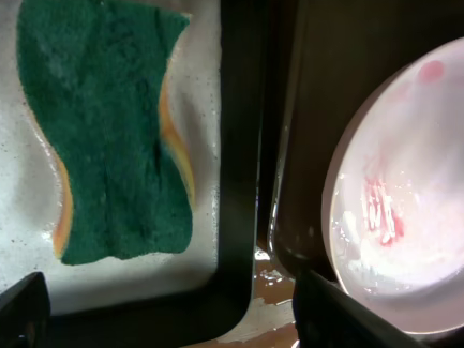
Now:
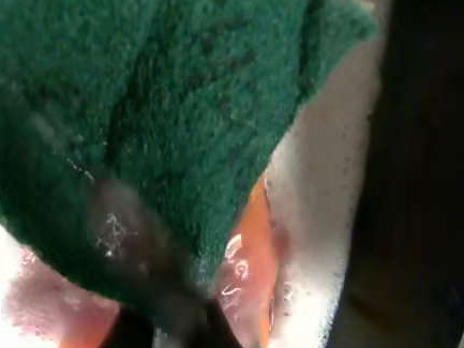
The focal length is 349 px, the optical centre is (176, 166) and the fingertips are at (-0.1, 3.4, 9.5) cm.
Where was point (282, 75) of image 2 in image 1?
[151, 42]
